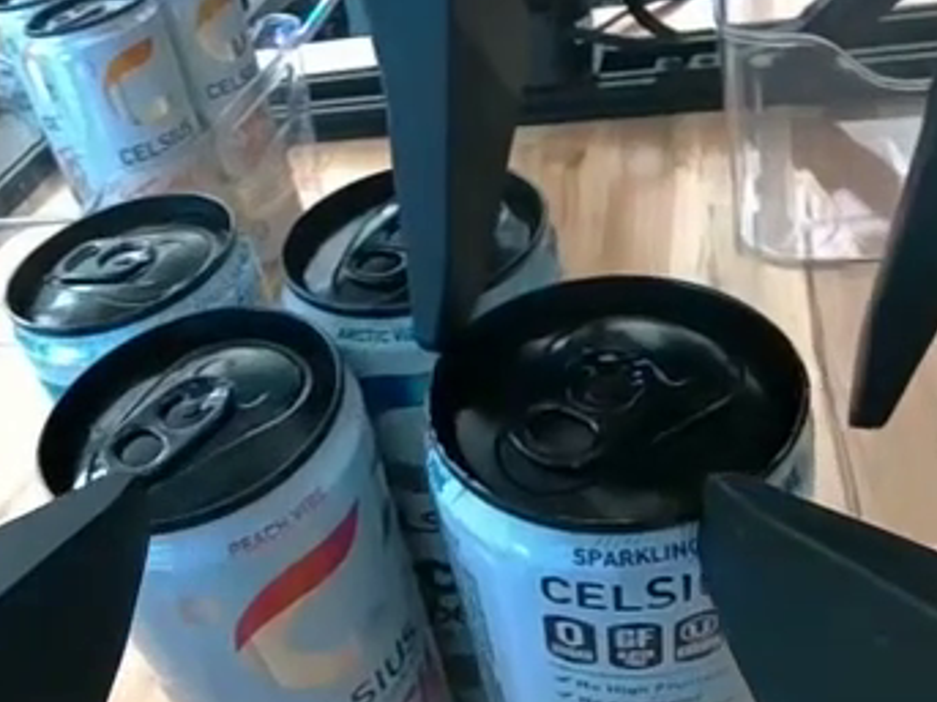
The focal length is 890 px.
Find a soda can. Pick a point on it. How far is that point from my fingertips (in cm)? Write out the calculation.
Where the fingertips would meet: at (434, 517), depth: about 11.0 cm
Soda can: at (148, 260), depth: about 19.2 cm
Forward = object depth - fingertip depth = 19.2 - 11.0 = 8.2 cm
Right of the fingertips: about -5.4 cm
Down from the fingertips: about -4.1 cm
Straight-line distance = sqrt(forward^2 + right^2 + down^2) = sqrt(8.2^2 + (-5.4)^2 + (-4.1)^2) = 10.6 cm
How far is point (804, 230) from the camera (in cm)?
38.3
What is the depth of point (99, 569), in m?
0.092
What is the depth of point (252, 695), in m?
0.156
